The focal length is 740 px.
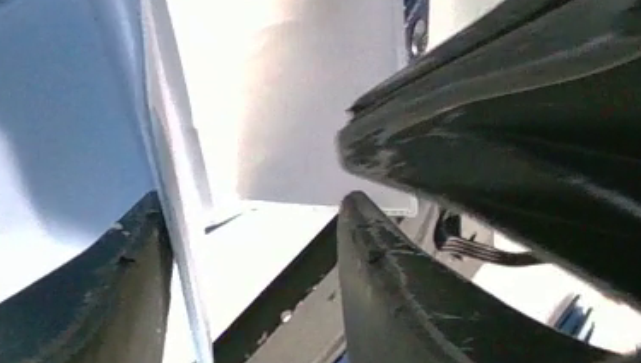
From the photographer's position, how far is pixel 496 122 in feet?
0.449

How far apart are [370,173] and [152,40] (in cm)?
5.6

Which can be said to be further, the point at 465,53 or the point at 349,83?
the point at 349,83

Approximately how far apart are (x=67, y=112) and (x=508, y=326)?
0.110 metres

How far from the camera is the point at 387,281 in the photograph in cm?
9.8

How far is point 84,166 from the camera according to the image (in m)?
0.166

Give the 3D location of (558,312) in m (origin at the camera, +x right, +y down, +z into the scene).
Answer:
(0.156, 0.085, 0.510)

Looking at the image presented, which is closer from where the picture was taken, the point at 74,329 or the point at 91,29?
the point at 74,329

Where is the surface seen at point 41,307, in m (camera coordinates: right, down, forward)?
(-0.033, 0.015, 0.086)

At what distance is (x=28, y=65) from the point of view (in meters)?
0.144

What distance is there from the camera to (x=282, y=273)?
0.266 m

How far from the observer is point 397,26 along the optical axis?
18.1cm

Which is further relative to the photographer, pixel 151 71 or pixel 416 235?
pixel 416 235

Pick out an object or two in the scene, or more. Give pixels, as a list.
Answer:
- upright clear sleeve (187,283)

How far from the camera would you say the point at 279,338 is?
281 millimetres

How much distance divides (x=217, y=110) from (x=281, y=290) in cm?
10.0

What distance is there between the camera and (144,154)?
0.177 metres

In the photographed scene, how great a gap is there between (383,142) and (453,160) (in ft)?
0.048
